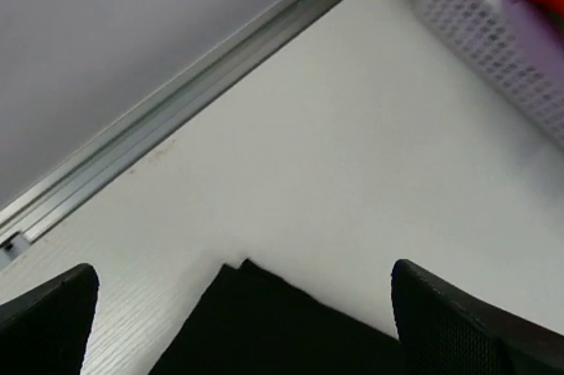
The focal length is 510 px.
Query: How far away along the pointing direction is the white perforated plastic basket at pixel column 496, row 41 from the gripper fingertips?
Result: about 32.1 cm
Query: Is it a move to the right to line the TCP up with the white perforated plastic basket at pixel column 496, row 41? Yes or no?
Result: yes
